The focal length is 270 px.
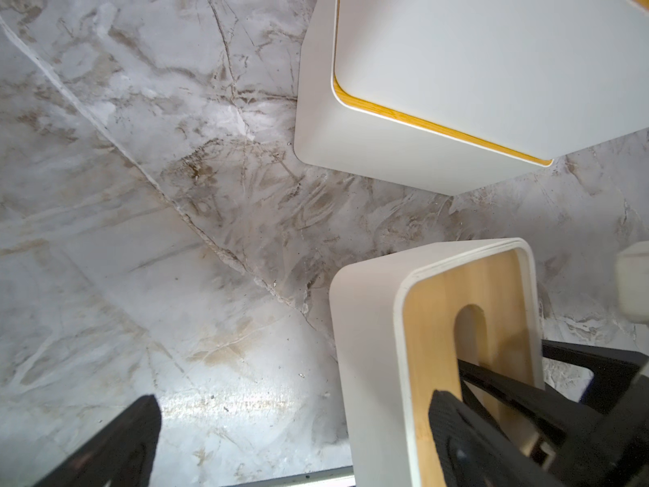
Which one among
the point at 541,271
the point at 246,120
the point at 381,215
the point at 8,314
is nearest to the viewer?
the point at 8,314

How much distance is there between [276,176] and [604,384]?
0.268 meters

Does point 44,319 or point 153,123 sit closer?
point 44,319

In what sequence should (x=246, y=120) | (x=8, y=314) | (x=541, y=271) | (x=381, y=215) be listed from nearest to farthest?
(x=8, y=314), (x=246, y=120), (x=381, y=215), (x=541, y=271)

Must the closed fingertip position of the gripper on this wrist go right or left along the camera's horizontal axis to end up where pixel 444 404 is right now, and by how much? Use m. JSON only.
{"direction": "right", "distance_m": 0.047}

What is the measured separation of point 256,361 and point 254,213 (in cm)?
12.1

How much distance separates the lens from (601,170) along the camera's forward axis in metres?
0.459

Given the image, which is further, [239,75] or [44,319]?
[239,75]

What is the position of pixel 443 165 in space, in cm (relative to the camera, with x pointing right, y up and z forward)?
(10.4, 6.4, 25.6)

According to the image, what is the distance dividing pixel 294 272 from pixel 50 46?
25.2cm

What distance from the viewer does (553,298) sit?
386 mm

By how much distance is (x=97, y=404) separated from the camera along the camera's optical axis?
179 mm

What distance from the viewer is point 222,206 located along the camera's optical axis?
0.230m

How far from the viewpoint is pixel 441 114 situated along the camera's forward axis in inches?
7.51

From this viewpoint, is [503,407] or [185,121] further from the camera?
[185,121]

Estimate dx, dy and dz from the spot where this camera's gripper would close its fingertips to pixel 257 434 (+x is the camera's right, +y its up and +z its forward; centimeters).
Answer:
(-4.7, -9.7, 12.8)

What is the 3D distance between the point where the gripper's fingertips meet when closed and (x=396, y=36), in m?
0.156

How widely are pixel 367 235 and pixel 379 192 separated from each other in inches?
1.82

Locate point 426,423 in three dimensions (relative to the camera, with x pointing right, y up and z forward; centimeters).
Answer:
(6.1, -10.3, 17.0)

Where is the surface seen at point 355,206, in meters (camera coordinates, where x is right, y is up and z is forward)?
(0.030, 0.034, 0.283)

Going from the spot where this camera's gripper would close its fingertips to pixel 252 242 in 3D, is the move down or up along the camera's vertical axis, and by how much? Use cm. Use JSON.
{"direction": "up", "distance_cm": 5.4}

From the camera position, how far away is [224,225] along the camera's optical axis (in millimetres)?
229

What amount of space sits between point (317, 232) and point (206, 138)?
126 millimetres

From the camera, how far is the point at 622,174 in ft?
1.575

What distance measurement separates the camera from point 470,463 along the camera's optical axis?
7.7 centimetres

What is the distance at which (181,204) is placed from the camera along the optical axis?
217 mm

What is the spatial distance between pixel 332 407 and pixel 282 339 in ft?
0.253
